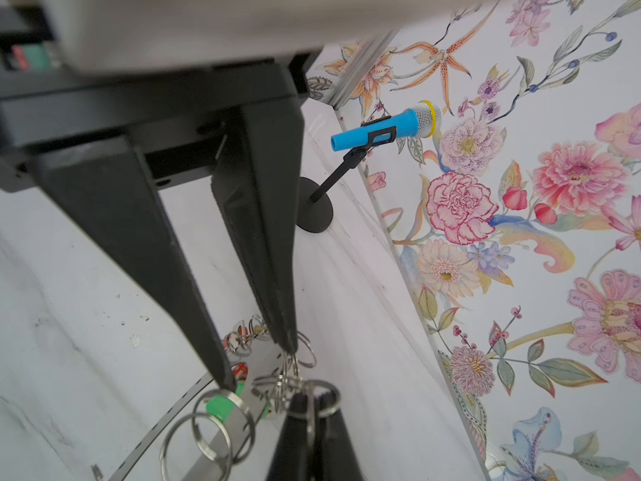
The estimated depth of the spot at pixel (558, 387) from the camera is 52.0 centimeters.
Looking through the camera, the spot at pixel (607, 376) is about 47.6 centimeters away.
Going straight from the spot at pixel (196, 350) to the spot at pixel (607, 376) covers 63.8 centimeters.
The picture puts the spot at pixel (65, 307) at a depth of 29.9 centimeters.
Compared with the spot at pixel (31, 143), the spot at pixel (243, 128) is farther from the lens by 2.4 centimeters.
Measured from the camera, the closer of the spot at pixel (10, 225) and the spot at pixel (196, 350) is the spot at pixel (196, 350).
